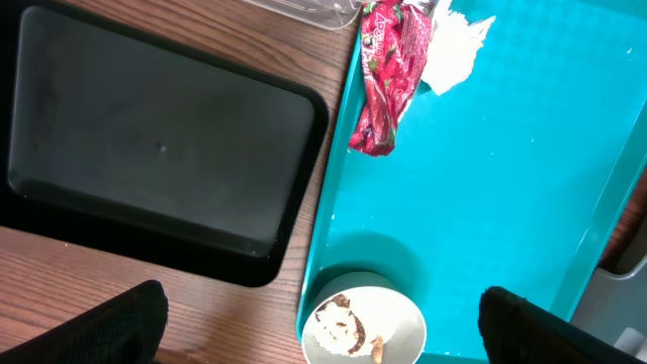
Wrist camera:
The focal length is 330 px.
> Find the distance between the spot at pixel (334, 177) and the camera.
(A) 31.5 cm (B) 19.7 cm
(A)
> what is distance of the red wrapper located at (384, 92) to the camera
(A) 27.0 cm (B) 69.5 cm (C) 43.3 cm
(A)
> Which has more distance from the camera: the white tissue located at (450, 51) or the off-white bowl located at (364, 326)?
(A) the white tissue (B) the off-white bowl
(B)
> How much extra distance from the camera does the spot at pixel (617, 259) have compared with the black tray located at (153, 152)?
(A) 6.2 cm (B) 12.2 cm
(A)
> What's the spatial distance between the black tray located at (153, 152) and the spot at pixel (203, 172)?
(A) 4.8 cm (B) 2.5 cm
(A)
